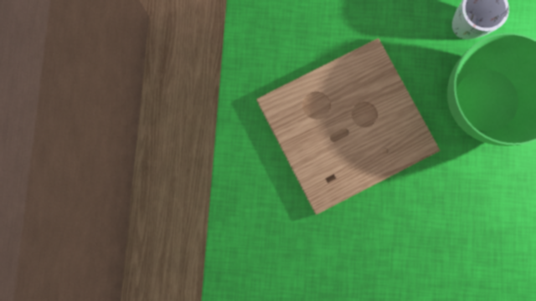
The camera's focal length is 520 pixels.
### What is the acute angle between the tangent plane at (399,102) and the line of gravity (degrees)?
about 90°

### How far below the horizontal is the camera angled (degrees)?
about 84°

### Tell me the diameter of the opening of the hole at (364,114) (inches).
about 1.5 in

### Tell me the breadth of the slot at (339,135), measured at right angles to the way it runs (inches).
about 0.5 in

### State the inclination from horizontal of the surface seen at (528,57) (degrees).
about 74°

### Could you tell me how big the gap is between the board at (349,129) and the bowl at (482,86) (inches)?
about 1.5 in

